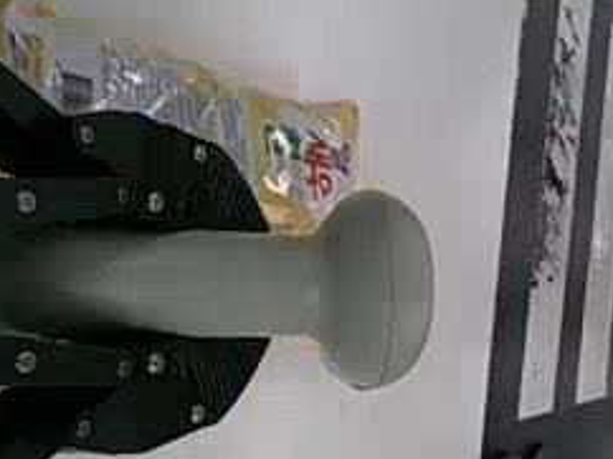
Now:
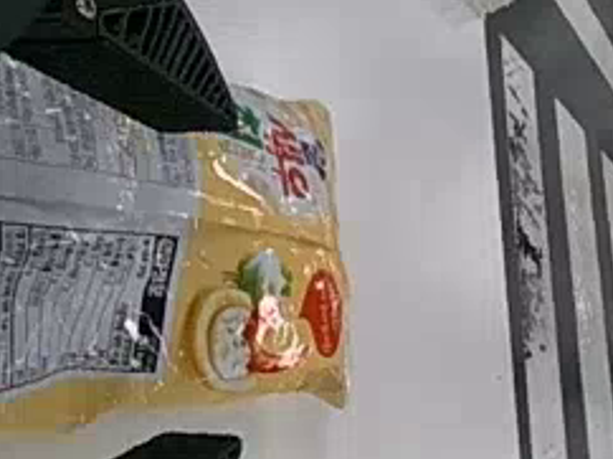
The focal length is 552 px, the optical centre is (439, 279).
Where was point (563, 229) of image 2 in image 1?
[594, 165]
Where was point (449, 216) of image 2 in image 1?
[455, 182]
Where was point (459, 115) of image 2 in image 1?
[481, 85]
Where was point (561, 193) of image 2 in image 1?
[598, 129]
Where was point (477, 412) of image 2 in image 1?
[453, 349]
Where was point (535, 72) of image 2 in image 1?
out of view
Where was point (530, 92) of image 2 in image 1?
[586, 15]
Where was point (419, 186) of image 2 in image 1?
[431, 155]
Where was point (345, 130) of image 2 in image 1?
[371, 107]
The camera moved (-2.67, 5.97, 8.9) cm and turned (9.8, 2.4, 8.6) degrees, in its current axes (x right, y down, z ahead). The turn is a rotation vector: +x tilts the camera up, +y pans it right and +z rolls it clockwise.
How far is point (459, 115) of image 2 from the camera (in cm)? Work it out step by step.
In image 1: (481, 85)
Lens distortion: small
With the camera's turn undone = (481, 85) rotated by (-9.8, -2.4, -8.6) degrees = (435, 184)
Disparity in y = 184 - 115 = 69 px
Pixels from centre = 184 - 279 = -95 px
Depth = (focal length * move down - pixels from centre * move ahead) / disparity = (552 * 5.97 - (-95) * 8.9) / 69 = (3295.44 - (-845.5)) / 69 = 4140.94 / 69 = 60.0 cm
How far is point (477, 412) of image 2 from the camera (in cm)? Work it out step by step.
In image 1: (453, 349)
Lens distortion: small
With the camera's turn undone = (453, 349) rotated by (-9.8, -2.4, -8.6) degrees = (448, 446)
Disparity in y = 446 - 412 = 34 px
Pixels from centre = 446 - 279 = 167 px
Depth = (focal length * move down - pixels from centre * move ahead) / disparity = (552 * 5.97 - 167 * 8.9) / 34 = (3295.44 - 1486.3) / 34 = 1809.14 / 34 = 53.2 cm
